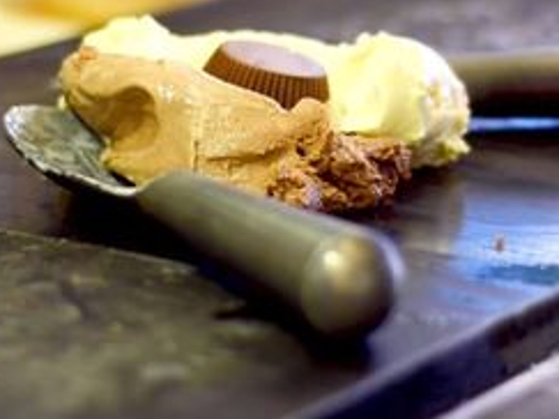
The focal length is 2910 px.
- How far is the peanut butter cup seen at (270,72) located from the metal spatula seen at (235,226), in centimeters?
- About 13.5 centimeters
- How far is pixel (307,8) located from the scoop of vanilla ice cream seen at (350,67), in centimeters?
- About 31.1 centimeters
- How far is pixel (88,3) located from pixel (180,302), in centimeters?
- About 56.4 centimeters
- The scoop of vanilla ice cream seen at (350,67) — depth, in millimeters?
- About 1092 millimeters
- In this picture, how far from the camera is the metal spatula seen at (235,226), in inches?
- About 36.9 inches
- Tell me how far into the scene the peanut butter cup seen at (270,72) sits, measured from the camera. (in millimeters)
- About 1062 millimeters
